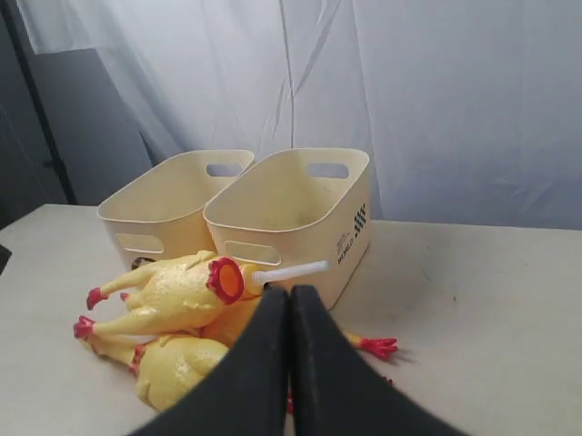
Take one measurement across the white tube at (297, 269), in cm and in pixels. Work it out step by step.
Physical span ≈ 9.1 cm
Edge pixels: (253, 279), (327, 263)
Span in pixels = √((327 − 253)² + (279 − 263)²) = 76 px
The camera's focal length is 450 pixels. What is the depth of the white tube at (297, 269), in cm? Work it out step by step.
Depth = focal length × physical span / span in pixels = 450 × 9.1 / 76 = 53.9 cm
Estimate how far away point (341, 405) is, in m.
0.065
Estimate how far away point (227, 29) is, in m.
0.844
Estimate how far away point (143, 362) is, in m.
0.480
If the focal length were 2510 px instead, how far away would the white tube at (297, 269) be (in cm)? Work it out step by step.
Depth = focal length × physical span / span in pixels = 2510 × 9.1 / 76 = 300.5 cm
